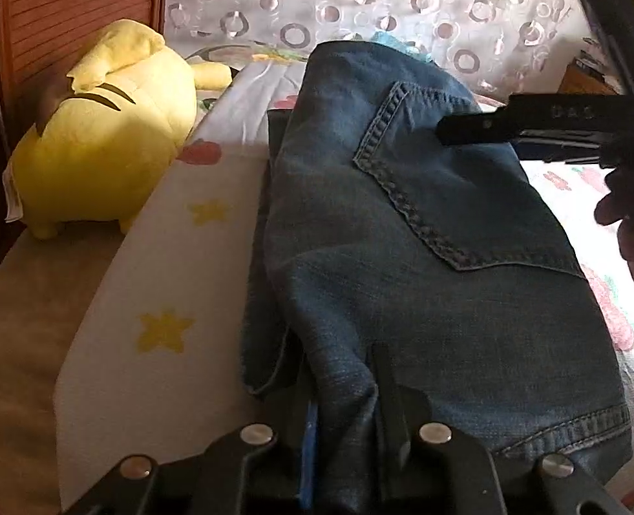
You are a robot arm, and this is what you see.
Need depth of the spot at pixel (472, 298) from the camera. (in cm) 14.4 centimeters, roughly.
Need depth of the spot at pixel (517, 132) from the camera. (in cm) 17.0 centimeters, roughly.
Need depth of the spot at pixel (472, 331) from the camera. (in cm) 13.4 centimeters, roughly.
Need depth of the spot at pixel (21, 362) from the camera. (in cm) 33.7 centimeters, roughly.
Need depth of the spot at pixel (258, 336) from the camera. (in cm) 15.0 centimeters, roughly.
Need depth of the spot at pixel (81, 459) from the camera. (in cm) 10.8 centimeters, roughly.
